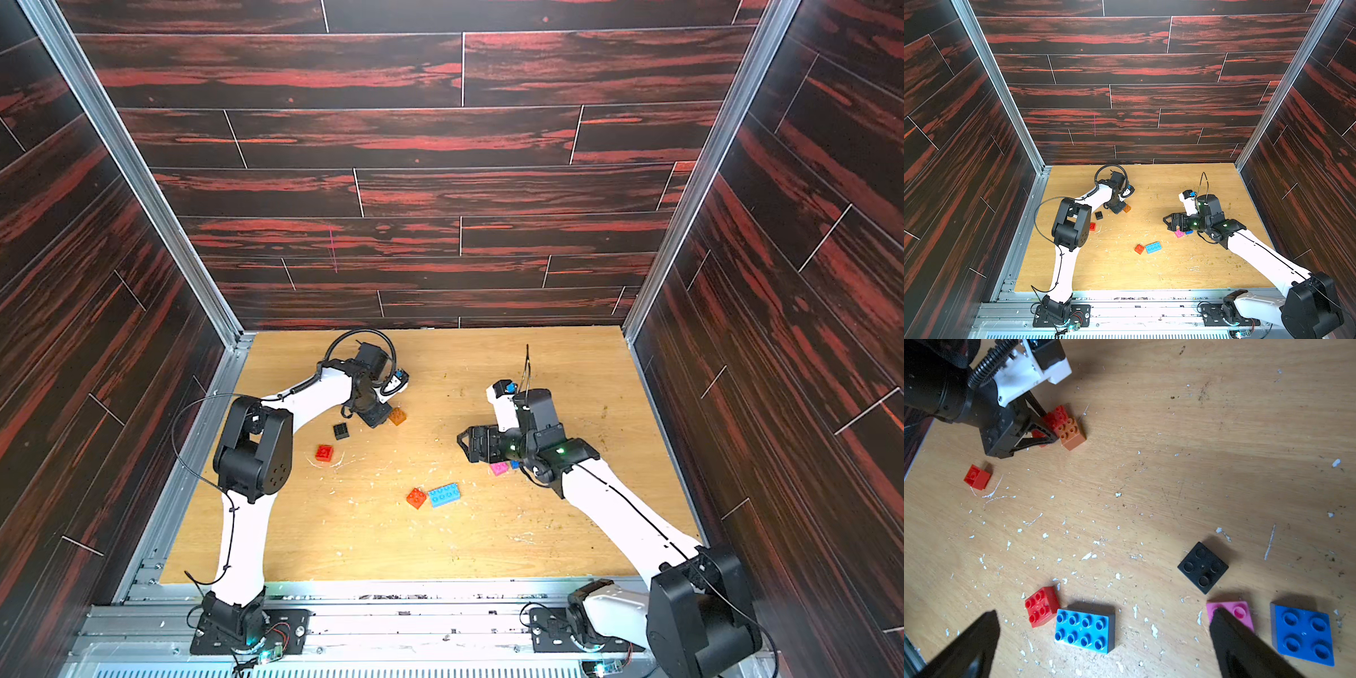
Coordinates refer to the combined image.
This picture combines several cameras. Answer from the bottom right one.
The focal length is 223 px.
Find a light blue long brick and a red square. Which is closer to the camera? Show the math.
Light blue long brick: pixel (1085, 630), depth ≈ 23.2 cm
Red square: pixel (1041, 605), depth ≈ 26.3 cm
Compare the depths: 23.2 < 26.3
Closer: light blue long brick
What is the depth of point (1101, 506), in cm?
28.8
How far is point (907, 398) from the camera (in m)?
0.204
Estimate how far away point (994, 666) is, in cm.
28.9
